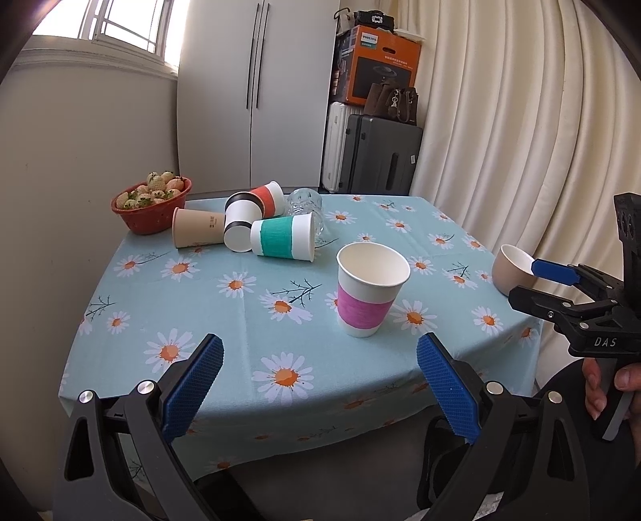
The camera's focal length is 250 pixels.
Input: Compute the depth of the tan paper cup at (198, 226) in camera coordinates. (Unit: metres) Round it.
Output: 0.36
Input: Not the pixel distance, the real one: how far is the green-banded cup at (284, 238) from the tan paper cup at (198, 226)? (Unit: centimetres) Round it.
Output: 15
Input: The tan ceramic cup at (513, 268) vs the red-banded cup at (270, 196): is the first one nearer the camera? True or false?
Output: true
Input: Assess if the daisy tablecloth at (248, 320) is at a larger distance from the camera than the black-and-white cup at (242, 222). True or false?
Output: false
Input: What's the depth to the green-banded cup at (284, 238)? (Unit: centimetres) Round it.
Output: 35
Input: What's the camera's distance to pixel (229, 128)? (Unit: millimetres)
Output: 1340
